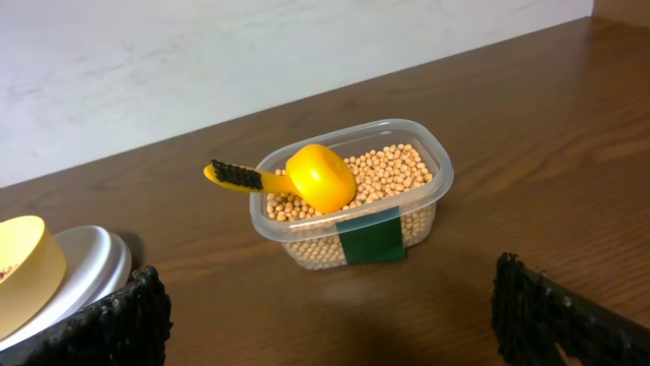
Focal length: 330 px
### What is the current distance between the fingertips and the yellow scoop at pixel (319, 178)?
17.0 cm

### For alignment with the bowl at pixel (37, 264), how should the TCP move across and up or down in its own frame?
left by 23.0 cm, down by 9.9 cm

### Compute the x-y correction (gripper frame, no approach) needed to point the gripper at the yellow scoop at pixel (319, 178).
left by 0.3 cm, down by 3.5 cm

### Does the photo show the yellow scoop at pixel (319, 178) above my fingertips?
yes

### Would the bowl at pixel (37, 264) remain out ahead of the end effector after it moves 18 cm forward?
no

